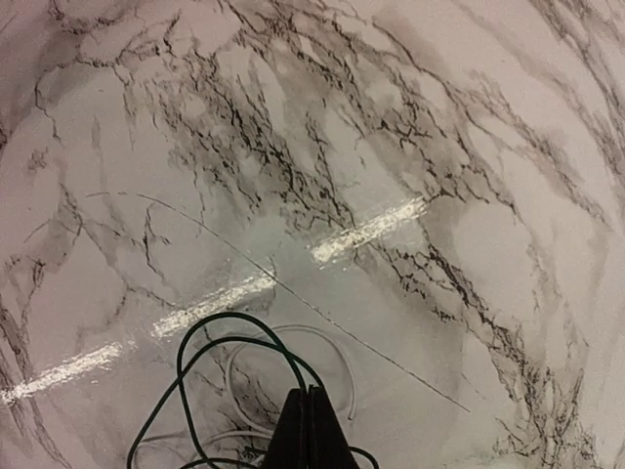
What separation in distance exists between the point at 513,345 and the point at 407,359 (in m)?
0.057

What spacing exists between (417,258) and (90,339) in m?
0.156

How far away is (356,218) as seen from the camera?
14.3 cm

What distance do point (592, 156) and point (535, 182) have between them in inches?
2.36

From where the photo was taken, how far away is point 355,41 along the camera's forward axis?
0.154m

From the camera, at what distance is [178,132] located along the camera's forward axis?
0.145 meters

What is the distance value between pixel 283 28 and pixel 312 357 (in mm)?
160

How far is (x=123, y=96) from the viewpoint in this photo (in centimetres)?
14.7

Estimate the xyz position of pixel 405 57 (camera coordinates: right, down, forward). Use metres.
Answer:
(0.053, -0.091, 0.154)

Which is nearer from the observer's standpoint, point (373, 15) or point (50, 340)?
point (50, 340)

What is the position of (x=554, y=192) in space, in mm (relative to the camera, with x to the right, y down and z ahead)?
(136, -21, 147)

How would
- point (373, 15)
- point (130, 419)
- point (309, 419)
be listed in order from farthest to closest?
1. point (373, 15)
2. point (130, 419)
3. point (309, 419)

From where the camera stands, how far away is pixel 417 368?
13.5 cm

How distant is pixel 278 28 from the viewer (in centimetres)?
15.4

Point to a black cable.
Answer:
[200, 337]

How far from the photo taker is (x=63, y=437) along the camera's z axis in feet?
0.409

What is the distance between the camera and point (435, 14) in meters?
0.159

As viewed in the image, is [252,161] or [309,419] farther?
[252,161]
